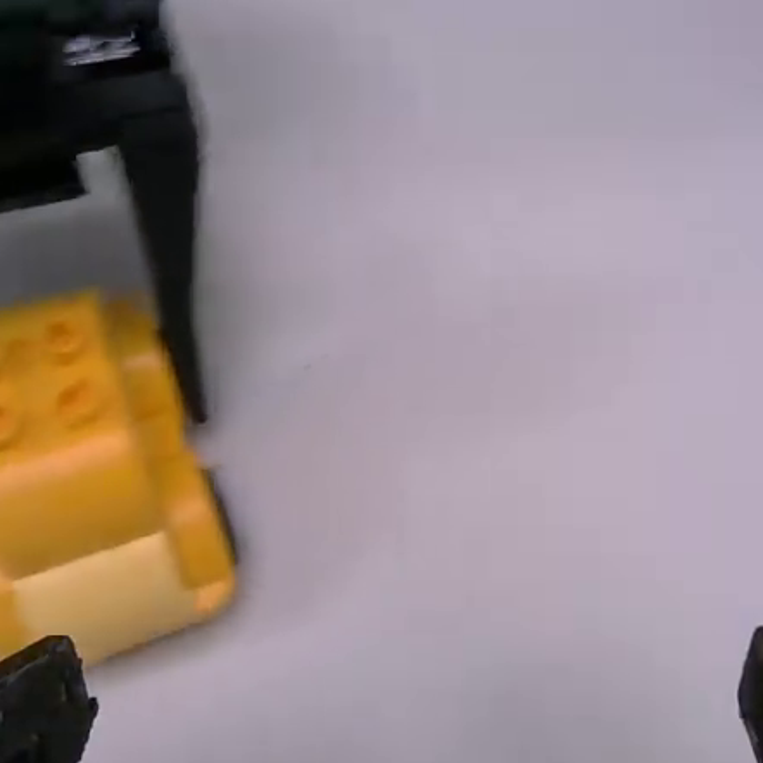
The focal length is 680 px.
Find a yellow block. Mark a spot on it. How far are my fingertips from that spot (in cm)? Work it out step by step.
Where the fingertips would meet: at (414, 670), depth ~ 9.5 cm
Yellow block: at (94, 539), depth ~ 14.6 cm
Forward = object depth - fingertip depth = 14.6 - 9.5 = 5.1 cm
Right of the fingertips ~ -6.9 cm
Down from the fingertips ~ -1.0 cm
Straight-line distance = sqrt(forward**2 + right**2 + down**2) = sqrt(5.1**2 + (-6.9)**2 + (-1.0)**2) = 8.6 cm
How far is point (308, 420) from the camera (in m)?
0.211
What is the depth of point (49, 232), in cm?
23.0
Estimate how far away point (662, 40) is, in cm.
33.3
